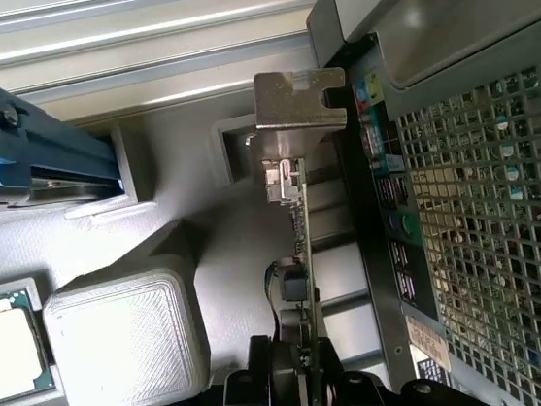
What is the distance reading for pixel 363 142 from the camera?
8.09 inches

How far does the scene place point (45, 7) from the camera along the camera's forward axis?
0.205 m

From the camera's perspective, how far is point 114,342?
0.079 meters

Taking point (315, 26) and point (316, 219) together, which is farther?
point (316, 219)

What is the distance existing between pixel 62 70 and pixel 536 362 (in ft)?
0.822

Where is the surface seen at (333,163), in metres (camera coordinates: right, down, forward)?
(0.037, -0.023, 0.226)

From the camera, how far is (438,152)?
0.147 m

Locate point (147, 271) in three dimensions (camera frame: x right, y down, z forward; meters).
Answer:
(-0.027, 0.015, 0.083)

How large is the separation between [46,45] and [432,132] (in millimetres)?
204

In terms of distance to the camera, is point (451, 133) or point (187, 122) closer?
point (451, 133)

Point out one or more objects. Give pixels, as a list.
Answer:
- bracket (296, 103)

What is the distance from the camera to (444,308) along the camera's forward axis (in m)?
0.172

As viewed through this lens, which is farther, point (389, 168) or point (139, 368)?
point (389, 168)

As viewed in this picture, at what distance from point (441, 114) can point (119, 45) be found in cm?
17.2

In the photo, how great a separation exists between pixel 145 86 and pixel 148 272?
0.159 m

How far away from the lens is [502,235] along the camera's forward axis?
0.124 m

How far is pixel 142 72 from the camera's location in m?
0.212

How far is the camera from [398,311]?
21.7 centimetres
